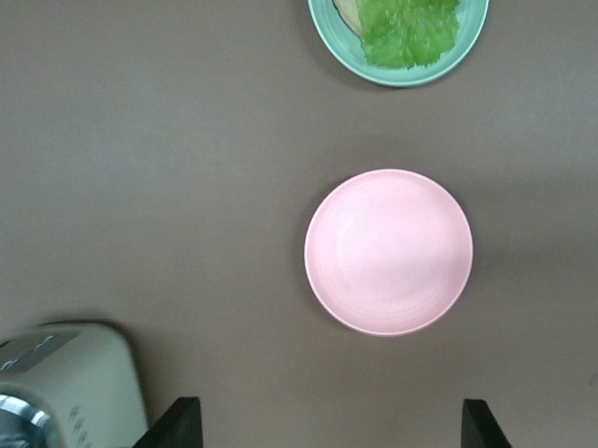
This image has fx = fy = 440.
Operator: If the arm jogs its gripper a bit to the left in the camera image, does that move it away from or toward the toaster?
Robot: toward
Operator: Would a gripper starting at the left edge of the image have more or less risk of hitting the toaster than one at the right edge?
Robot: more
